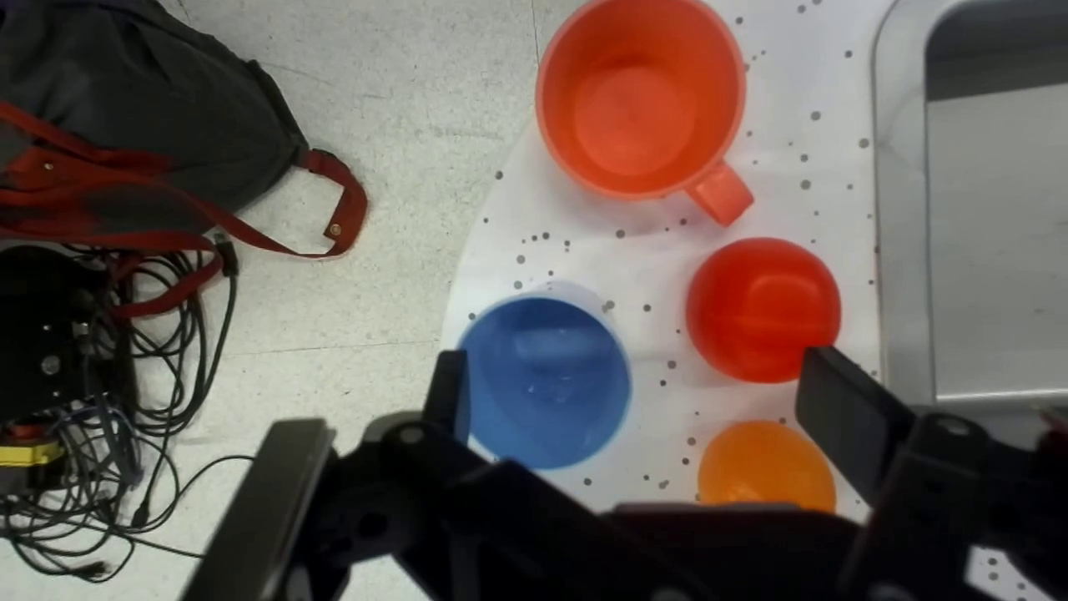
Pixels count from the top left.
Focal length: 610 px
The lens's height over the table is 21.9 cm.
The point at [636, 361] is 0.0 cm above the table.
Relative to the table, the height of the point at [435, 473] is 12.9 cm.
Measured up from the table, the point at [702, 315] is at 2.8 cm.
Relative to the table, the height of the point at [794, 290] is 3.5 cm.
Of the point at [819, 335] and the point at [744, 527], the point at [744, 527] is higher.
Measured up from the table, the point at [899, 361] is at 0.0 cm.
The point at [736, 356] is 3.3 cm above the table.
